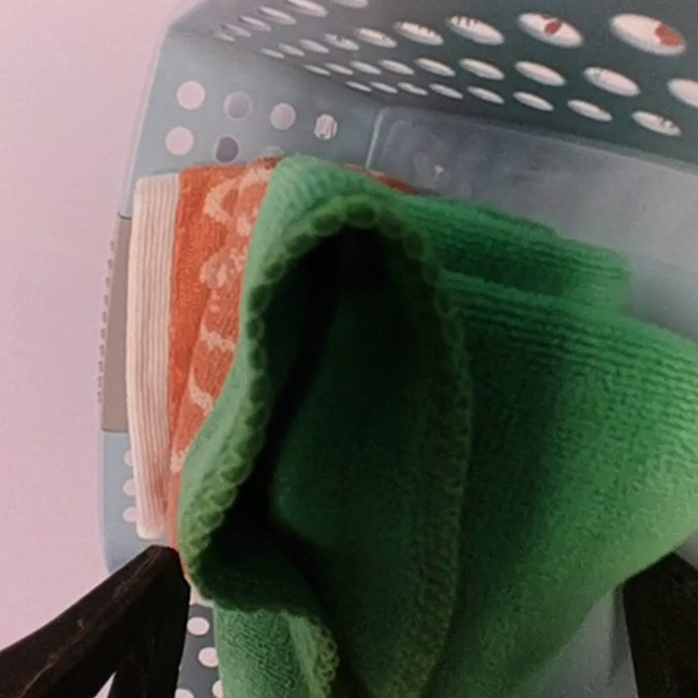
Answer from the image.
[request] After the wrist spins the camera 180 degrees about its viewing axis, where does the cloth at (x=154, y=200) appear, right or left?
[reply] Right
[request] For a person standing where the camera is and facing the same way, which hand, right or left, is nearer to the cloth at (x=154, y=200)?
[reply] Left
